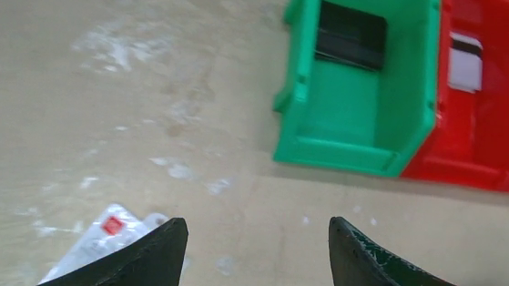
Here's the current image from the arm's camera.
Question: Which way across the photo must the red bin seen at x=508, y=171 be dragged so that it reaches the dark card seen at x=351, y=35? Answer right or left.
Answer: left

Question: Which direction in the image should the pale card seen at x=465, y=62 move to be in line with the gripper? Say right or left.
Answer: left

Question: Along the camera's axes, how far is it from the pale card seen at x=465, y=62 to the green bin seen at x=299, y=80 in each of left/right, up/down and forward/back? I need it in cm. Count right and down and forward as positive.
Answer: -19.1, +5.0, -12.0

